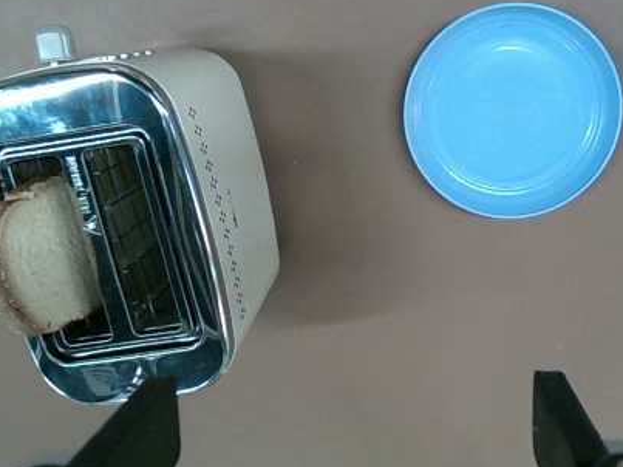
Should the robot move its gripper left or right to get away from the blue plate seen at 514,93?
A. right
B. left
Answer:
B. left
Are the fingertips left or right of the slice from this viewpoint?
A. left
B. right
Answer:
B. right
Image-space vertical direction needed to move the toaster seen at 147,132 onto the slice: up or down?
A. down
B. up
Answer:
A. down
